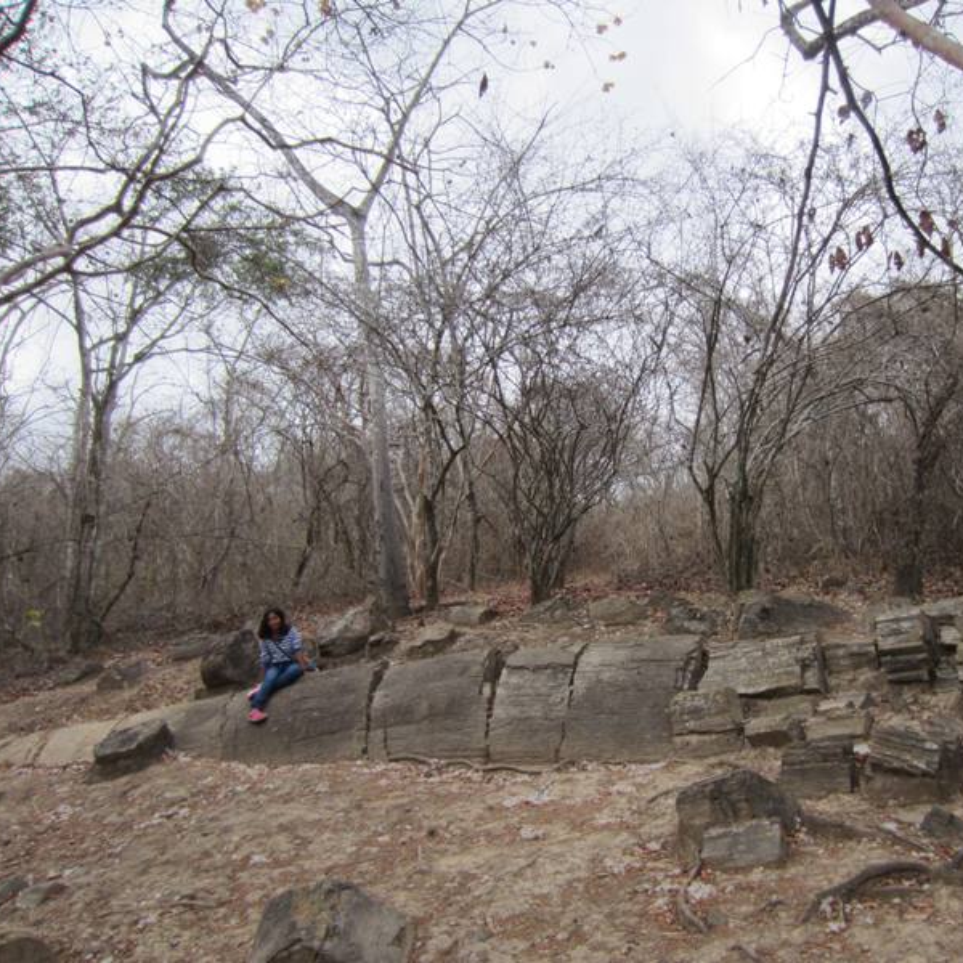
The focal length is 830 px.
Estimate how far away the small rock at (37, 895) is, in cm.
478.5
